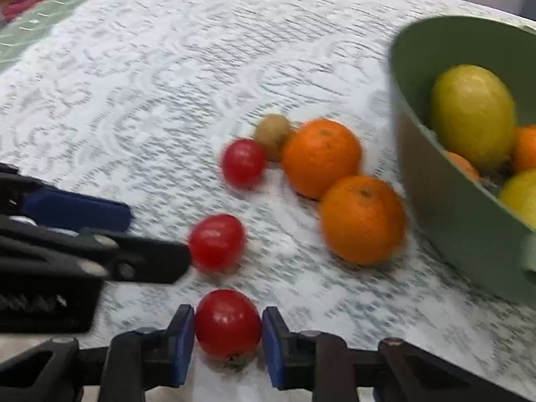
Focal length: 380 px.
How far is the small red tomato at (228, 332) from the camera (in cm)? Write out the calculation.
Real size ≈ 2.6 cm
Endpoints: (219, 289), (234, 356)
Size in the image = √((234 - 219)² + (356 - 289)²) = 69 px
Distance from the camera = focal length × real size / size in the image = 380 × 2.6 / 69 = 14.3 cm
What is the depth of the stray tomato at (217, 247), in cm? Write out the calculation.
Real size ≈ 2.8 cm
Endpoints: (213, 215), (220, 271)
Size in the image = √((220 - 213)² + (271 - 215)²) = 56 px
Distance from the camera = focal length × real size / size in the image = 380 × 2.8 / 56 = 19.0 cm
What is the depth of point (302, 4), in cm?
39.1
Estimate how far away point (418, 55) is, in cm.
19.2
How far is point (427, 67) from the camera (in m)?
0.200
